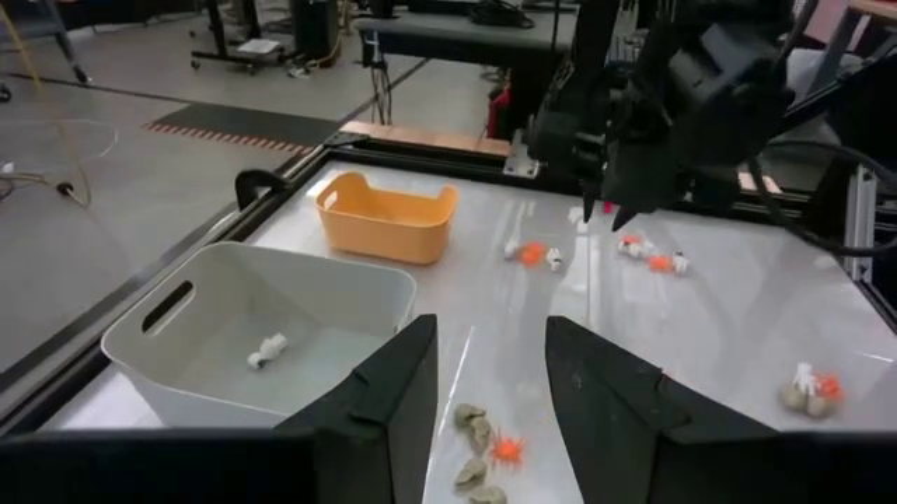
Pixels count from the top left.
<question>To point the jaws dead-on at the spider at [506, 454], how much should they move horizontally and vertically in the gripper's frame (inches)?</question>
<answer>1.2 inches right, 7.7 inches down</answer>
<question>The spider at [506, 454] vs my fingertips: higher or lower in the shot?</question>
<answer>lower</answer>
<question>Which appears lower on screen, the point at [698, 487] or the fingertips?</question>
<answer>the point at [698, 487]</answer>
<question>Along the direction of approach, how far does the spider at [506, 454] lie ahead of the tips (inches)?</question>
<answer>6.6 inches</answer>
